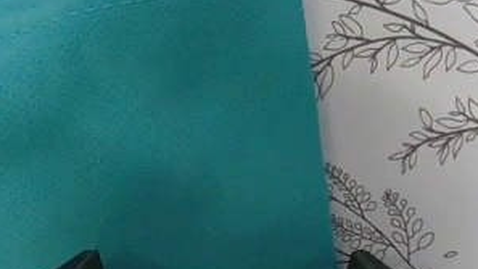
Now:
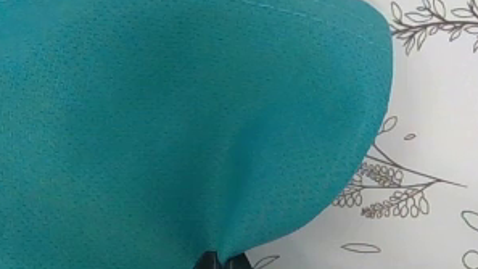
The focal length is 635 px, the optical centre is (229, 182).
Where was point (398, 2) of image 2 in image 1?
[427, 108]
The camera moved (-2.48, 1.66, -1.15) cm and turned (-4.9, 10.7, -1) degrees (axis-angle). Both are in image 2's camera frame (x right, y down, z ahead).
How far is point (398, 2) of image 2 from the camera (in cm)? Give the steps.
Match in image 1: (427, 108)
Lens distortion: small
Corrected for the turn = (427, 108) rotated by (4.9, -10.7, 1) degrees = (306, 59)
Disparity in x = 306 - 398 = -92 px
Pixels from centre = 306 - 229 = 77 px
Depth = (focal length * move right - pixels from centre * move ahead) / disparity = (635 * (-2.48) - 77 * (-1.15)) / (-92) = (-1574.8 - (-88.55)) / (-92) = -1486.25 / (-92) = 16.2 cm
